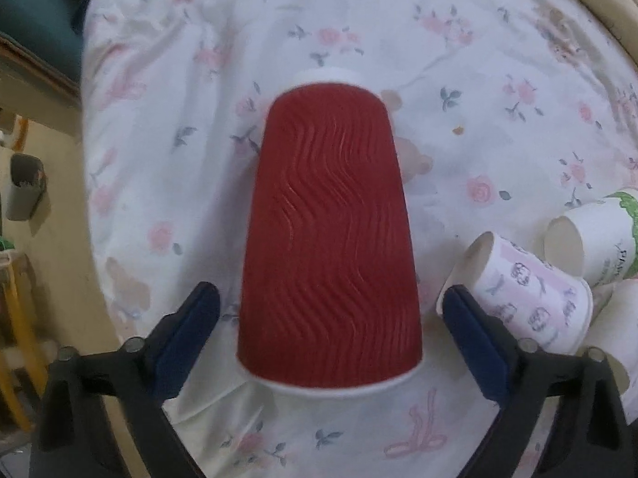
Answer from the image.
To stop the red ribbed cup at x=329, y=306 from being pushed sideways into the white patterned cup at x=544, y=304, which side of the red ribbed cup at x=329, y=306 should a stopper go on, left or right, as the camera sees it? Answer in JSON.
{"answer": "right"}

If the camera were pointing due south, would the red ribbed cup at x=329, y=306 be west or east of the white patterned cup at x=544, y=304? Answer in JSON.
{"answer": "east"}

